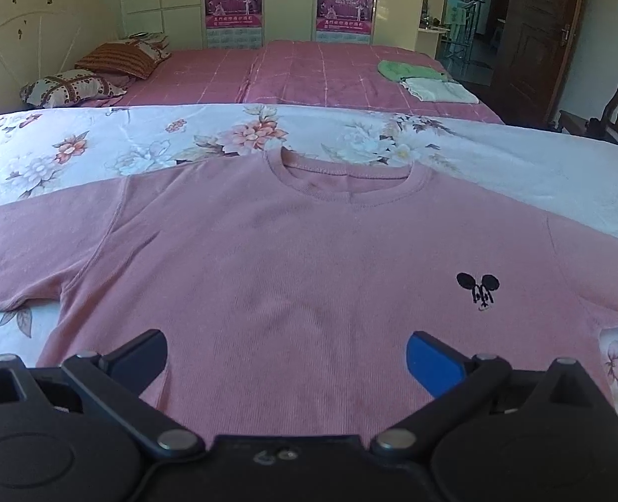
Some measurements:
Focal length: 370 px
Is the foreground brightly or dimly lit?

Somewhat dimly lit

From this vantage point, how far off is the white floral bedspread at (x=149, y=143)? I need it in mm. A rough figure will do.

~470 mm

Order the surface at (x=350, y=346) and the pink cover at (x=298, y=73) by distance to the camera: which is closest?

the surface at (x=350, y=346)

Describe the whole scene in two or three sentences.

A pink top with a small black cartoon mouse design on its chest is laid out on a white cloth printed with flowers. Behind it is a bed with a pink cover, patterned pillows on the left and folded green and white cloths on the right. Two dark gripper jaws reach in from the bottom of the view.

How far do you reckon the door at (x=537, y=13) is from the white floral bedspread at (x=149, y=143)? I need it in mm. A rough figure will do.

~3279 mm

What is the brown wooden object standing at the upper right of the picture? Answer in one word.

Door

